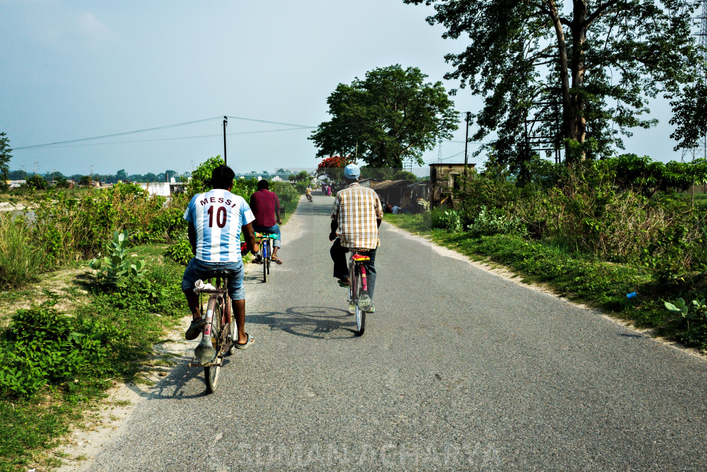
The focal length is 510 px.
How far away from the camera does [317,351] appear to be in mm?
5418

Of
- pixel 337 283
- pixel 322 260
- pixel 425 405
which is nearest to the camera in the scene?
pixel 425 405

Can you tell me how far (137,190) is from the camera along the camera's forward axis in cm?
1291

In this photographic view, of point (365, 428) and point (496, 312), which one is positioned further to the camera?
point (496, 312)

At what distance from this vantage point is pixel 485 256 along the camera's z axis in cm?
1299

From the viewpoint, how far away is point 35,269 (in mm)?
7172

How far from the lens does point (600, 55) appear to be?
22234 mm

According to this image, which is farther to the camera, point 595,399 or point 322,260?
point 322,260

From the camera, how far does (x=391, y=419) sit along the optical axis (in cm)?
376

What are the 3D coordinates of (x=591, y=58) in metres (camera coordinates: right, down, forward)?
(10.46, -7.82, 22.31)

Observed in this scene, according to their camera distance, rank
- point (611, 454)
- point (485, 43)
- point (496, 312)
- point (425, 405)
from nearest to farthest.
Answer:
point (611, 454) < point (425, 405) < point (496, 312) < point (485, 43)

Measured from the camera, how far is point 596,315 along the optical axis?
6.98m

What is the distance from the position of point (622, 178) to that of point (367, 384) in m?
16.7

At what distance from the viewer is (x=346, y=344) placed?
18.6 feet

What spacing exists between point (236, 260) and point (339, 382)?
4.68 feet

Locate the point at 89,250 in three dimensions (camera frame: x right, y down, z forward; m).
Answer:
(-5.16, 0.29, 9.90)

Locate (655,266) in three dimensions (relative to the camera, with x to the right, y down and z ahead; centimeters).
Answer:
(453, 46, 760)

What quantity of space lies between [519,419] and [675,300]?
12.6ft

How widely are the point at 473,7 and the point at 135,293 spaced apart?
21.2 metres

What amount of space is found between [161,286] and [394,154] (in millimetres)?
39404

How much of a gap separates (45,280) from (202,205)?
4.06m

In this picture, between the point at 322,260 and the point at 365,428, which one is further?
the point at 322,260

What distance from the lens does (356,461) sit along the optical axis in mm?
3193
